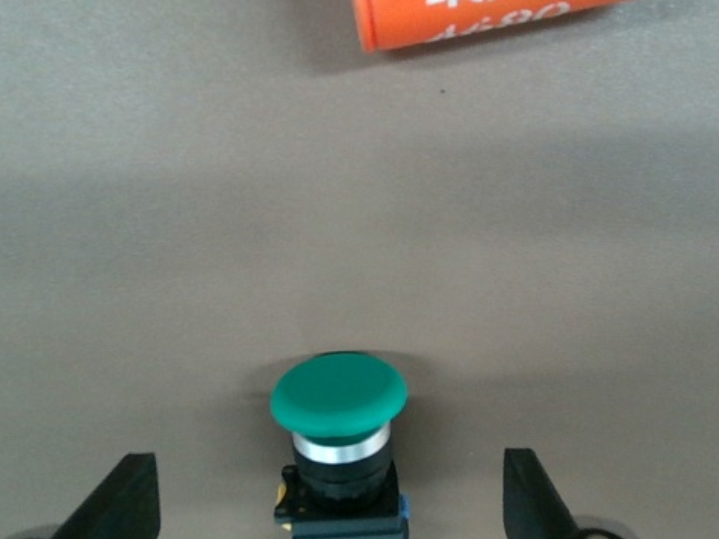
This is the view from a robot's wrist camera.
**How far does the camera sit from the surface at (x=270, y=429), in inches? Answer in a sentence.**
The camera is separated from the surface at (x=270, y=429) by 7.7 in.

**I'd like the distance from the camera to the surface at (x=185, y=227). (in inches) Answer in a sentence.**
The camera is separated from the surface at (x=185, y=227) by 6.9 in.

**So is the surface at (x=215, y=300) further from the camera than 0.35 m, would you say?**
No.

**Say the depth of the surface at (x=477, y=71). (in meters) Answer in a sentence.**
Looking through the camera, the surface at (x=477, y=71) is about 0.164 m away.

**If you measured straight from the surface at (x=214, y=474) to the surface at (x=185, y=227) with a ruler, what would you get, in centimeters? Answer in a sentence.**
Measured in 3D, the distance from the surface at (x=214, y=474) to the surface at (x=185, y=227) is 8.4 cm.

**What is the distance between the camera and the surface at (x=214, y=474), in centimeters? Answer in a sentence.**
Measured from the camera, the surface at (x=214, y=474) is 19.8 cm away.

